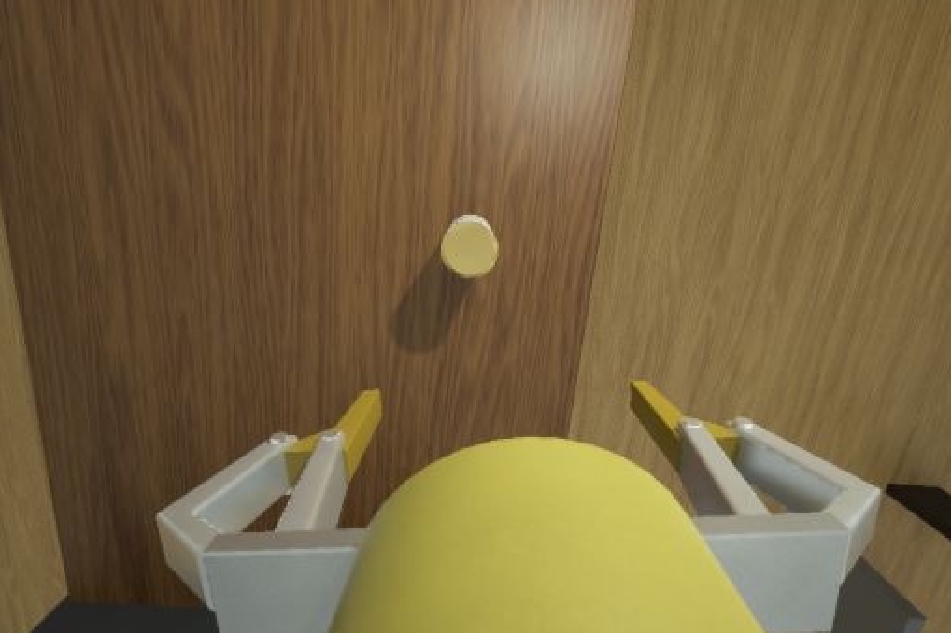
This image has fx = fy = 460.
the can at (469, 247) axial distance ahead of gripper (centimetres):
25.9
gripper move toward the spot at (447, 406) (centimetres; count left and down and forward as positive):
(5.6, 19.0, 39.9)
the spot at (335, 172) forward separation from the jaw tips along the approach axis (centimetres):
38.8
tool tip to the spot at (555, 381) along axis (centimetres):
40.1
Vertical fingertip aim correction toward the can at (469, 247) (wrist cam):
up
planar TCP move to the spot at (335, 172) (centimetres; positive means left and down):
(17.7, -10.6)
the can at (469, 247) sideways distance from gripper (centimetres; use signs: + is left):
2.1
